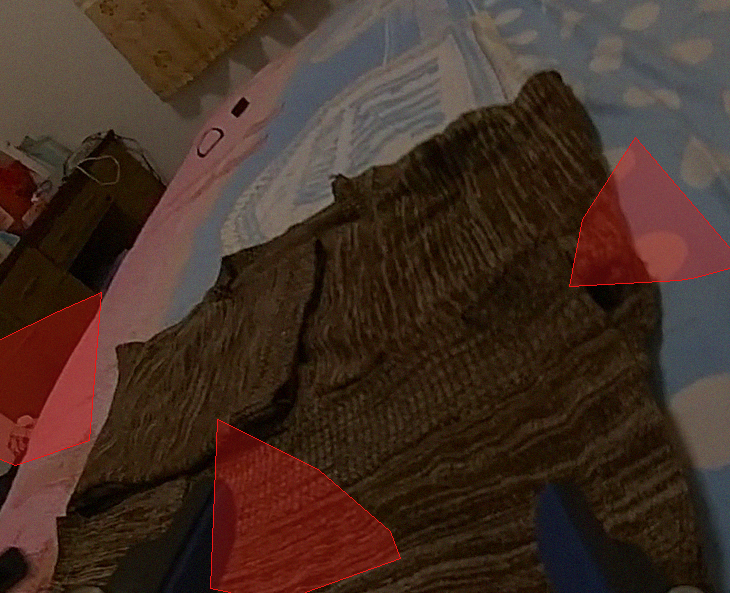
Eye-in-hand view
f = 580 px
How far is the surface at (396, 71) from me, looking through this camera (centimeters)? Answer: Looks like 56 centimeters.
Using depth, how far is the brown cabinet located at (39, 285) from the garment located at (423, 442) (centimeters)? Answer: It comes to 184 centimeters.
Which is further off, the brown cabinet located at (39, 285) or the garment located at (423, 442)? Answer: The brown cabinet, it's more distant.
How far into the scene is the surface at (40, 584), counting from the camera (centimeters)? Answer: Maybe 36 centimeters.
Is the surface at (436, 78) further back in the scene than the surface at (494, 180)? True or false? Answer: true
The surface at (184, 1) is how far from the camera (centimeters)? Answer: I'd say 192 centimeters.
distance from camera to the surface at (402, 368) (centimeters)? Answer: Somewhere near 24 centimeters.
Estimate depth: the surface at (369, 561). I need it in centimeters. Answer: Maybe 18 centimeters.
